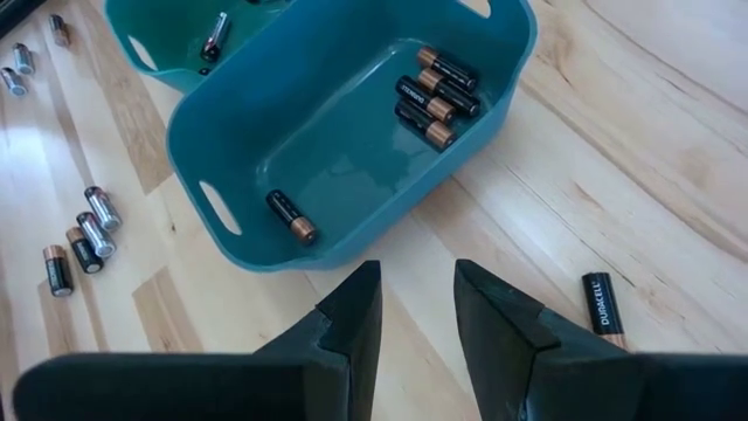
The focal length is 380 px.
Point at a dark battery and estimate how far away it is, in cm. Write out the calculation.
Location: (604, 306)
Opposite edges: (589, 314), (616, 308)
Apparent size = sqrt((616 - 589)^2 + (314 - 308)^2) = 28 px
True size ≈ 1.3 cm
Distance from the camera = focal length * true size / apparent size = 380 * 1.3 / 28 = 17.6 cm
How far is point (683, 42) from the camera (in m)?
0.239
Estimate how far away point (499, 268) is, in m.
0.228
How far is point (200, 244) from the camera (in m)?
0.303
